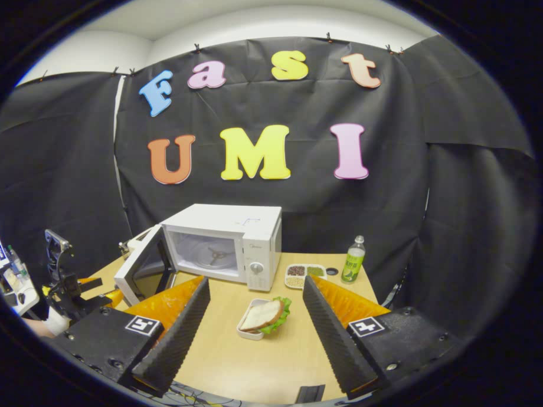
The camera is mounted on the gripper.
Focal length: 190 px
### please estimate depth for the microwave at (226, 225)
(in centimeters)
About 62.4 cm.

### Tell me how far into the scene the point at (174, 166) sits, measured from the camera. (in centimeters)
About 99.4 cm.

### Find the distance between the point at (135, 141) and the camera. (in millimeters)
About 963 mm.

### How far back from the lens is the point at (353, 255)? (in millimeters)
About 596 mm.

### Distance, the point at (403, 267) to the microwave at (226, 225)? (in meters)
About 1.078 m.

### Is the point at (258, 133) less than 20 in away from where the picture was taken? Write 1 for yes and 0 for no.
0

